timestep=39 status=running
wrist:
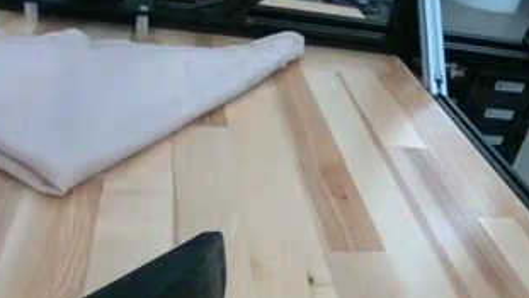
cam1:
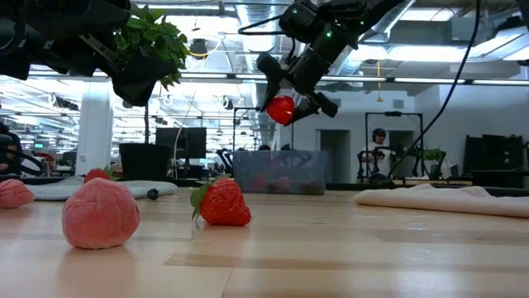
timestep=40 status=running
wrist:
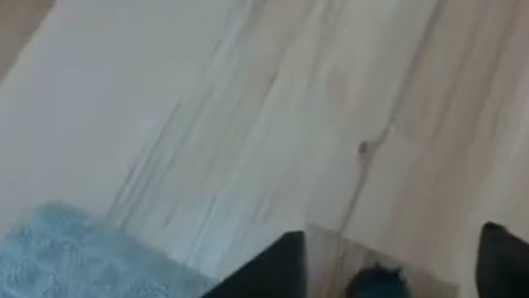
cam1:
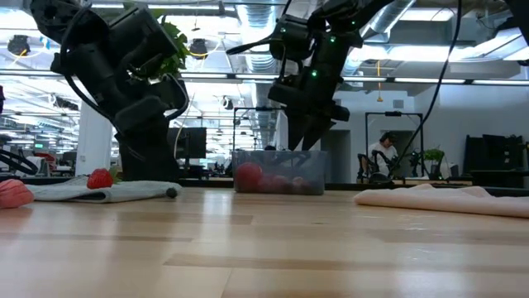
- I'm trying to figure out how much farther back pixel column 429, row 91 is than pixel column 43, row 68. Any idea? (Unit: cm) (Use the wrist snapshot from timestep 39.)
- 12.3 centimeters.
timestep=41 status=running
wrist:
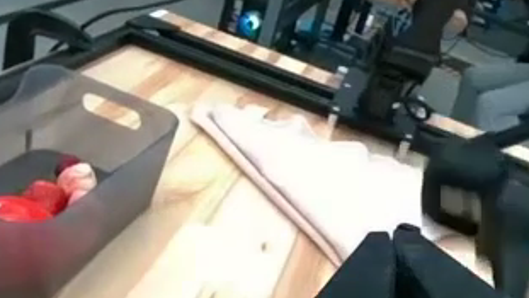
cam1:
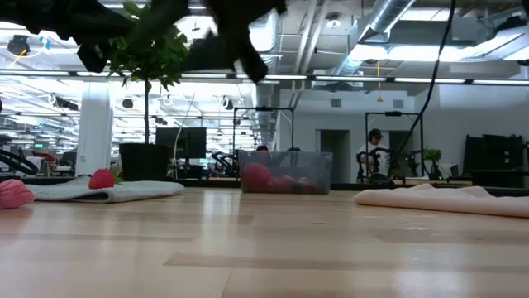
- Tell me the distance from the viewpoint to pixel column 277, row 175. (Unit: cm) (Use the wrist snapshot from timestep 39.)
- 41.1 centimeters.
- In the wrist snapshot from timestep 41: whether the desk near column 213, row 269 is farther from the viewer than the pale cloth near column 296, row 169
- No.
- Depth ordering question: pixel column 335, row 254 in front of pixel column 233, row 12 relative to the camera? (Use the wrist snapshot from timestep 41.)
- Yes.
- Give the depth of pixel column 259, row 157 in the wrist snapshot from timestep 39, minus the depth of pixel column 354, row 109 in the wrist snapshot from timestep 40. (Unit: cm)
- 28.4 centimeters.
